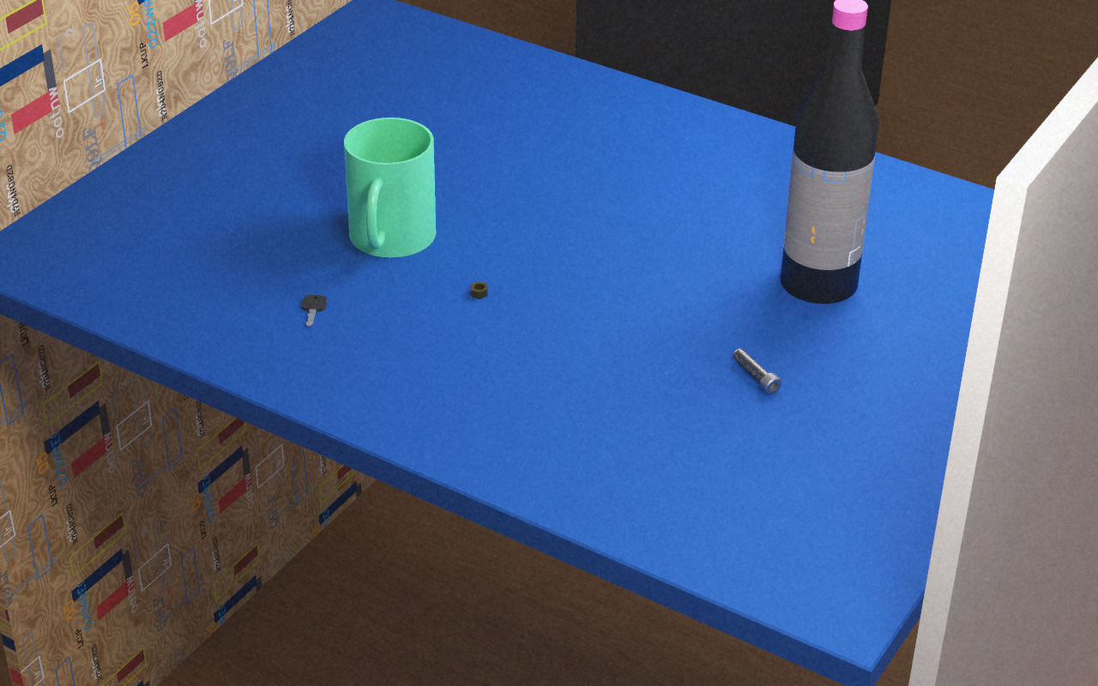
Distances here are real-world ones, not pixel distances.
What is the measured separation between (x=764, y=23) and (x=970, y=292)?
1267 millimetres

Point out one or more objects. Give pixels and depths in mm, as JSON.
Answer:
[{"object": "bolt", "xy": [758, 372], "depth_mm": 1829}, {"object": "mug", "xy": [390, 190], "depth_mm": 1943}]

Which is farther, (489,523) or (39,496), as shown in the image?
(39,496)

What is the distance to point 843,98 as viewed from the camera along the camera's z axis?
1.82 m

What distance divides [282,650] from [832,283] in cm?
103.1

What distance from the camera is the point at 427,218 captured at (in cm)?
198.7

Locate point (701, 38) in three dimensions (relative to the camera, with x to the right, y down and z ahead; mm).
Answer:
(238, -477, 3145)

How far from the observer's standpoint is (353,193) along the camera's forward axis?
1964 mm

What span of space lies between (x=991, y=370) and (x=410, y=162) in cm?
76.2

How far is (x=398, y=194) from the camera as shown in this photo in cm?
194.7

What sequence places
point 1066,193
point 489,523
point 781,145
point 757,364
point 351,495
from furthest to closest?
1. point 351,495
2. point 781,145
3. point 757,364
4. point 489,523
5. point 1066,193

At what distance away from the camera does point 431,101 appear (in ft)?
7.33

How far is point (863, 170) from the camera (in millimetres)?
1855

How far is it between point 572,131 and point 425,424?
52.0cm

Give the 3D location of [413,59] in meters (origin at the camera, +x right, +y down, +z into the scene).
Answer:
(-0.156, -0.326, 2.308)

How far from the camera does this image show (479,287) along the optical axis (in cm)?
194.5

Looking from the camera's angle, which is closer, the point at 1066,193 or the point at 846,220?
the point at 1066,193

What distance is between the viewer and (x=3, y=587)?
7.281ft
